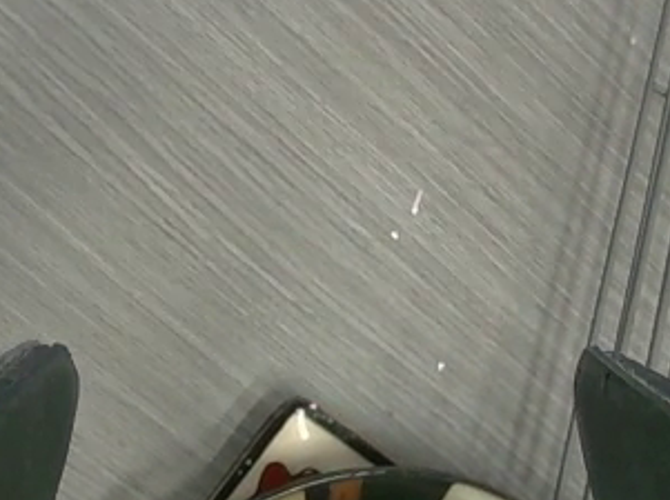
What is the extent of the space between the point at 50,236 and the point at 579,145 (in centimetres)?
22.9

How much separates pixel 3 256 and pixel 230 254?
7.9cm

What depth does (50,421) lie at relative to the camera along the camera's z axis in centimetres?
13.7

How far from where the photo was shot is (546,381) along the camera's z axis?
1.196ft

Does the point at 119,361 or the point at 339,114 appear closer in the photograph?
the point at 119,361

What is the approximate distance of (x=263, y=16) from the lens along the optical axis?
345 mm

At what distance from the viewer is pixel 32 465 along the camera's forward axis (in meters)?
0.13

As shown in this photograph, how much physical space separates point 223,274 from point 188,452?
2.56 inches

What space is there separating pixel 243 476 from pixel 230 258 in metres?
0.08

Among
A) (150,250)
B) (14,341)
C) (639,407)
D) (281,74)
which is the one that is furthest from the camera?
(281,74)

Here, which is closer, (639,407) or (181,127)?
(639,407)

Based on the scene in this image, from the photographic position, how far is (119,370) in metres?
0.30

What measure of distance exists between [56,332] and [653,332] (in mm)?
254

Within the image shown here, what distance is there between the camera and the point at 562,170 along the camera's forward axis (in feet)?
1.26

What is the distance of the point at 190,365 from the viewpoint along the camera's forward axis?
0.31m

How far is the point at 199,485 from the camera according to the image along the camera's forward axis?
0.31m

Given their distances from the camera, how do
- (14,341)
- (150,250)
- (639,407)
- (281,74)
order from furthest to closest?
(281,74) → (150,250) → (14,341) → (639,407)

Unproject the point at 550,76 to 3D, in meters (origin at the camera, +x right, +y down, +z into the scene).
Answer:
(0.096, -0.077, 0.390)

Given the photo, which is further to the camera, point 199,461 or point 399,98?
point 399,98

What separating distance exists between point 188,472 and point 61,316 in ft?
0.23

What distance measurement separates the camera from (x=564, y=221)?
1.248 feet

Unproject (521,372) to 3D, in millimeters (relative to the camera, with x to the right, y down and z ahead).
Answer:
(77, 51, 361)

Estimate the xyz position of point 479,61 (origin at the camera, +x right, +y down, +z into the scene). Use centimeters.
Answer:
(6.2, -8.2, 37.8)
